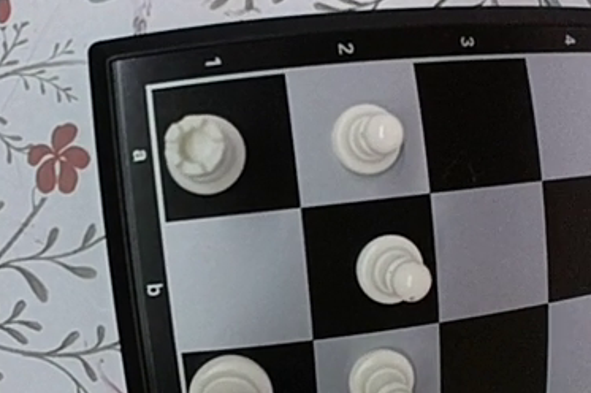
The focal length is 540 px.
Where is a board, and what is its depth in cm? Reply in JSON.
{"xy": [553, 183], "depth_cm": 11.9}
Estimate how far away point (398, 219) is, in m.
0.12
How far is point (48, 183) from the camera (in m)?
0.14
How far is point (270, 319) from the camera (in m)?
0.12
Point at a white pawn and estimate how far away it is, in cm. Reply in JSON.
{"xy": [395, 274], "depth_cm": 11.6}
